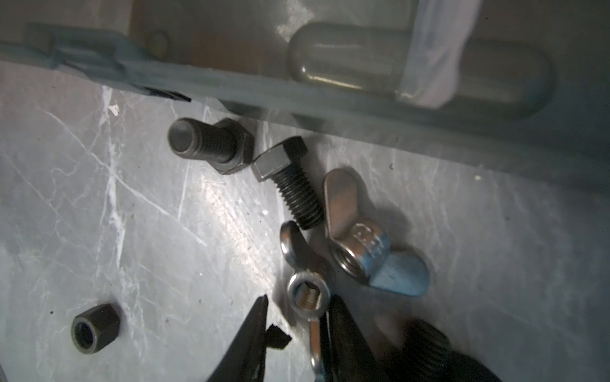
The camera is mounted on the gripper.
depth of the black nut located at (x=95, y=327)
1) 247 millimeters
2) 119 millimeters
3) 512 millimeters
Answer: 2)
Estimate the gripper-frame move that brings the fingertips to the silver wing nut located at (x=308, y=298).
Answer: Right: 5 millimeters / up: 12 millimeters / back: 5 millimeters
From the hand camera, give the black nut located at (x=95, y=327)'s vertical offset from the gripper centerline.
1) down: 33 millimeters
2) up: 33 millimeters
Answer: 1)
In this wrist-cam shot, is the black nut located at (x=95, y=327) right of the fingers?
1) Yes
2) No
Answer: 2)
